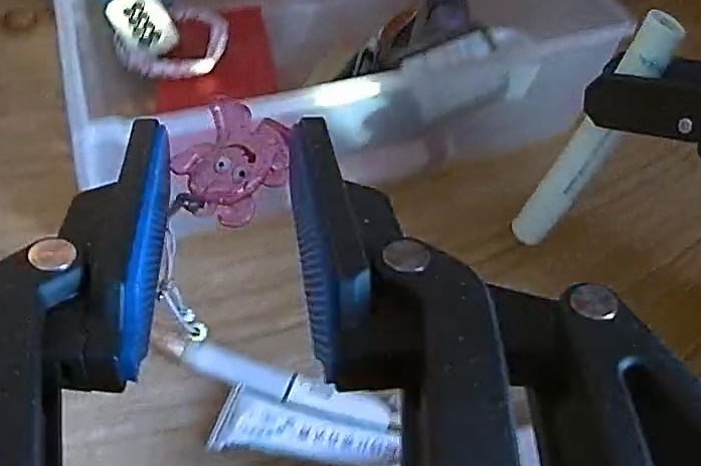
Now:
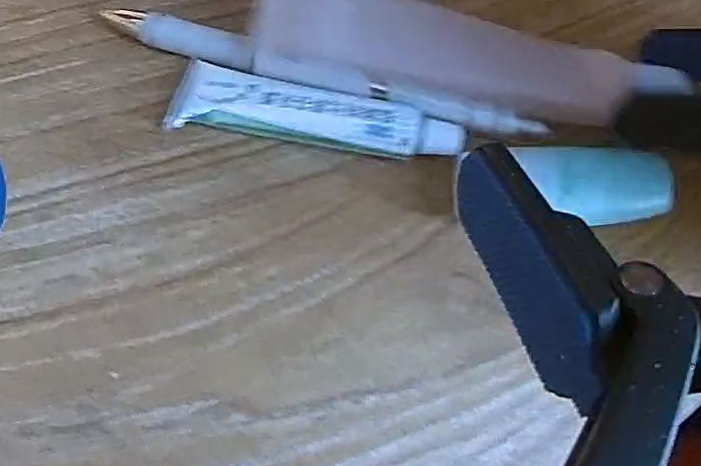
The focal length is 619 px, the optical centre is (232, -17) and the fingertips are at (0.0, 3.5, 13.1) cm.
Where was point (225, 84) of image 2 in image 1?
[264, 417]
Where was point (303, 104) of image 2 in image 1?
[334, 439]
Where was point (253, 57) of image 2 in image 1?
[289, 388]
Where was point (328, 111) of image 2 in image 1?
[355, 446]
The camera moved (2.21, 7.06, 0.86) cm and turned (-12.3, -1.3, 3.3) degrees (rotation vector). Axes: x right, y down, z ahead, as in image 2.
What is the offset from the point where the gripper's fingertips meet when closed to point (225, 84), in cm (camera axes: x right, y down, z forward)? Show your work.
Match in image 1: (264, 417)
Lens distortion: too large to triangulate
Estimated depth ≈ 17.9 cm
Right of the camera = (x - centre x) · depth / focal length = (225 - 232) · 17.9 / 619 = -0.2 cm
Down from the camera = (y - centre y) · depth / focal length = (84 - (-17)) · 17.9 / 619 = 2.9 cm
From the fingertips = (right, down, depth) - fingertips = (-0.2, 2.9, 17.9) - (0.0, 3.5, 13.1) = (-0.2, -0.6, 4.8) cm
Between the fingers? no
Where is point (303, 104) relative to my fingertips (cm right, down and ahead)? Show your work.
Match in image 1: (334, 439)
Lens distortion: too large to triangulate
Estimated depth ≈ 17.0 cm
Right of the camera = (x - centre x) · depth / focal length = (303 - 232) · 17.0 / 619 = 1.9 cm
Down from the camera = (y - centre y) · depth / focal length = (104 - (-17)) · 17.0 / 619 = 3.3 cm
From the fingertips = (right, down, depth) - fingertips = (1.9, 3.3, 17.0) - (0.0, 3.5, 13.1) = (1.9, -0.2, 3.9) cm
Between the fingers? no
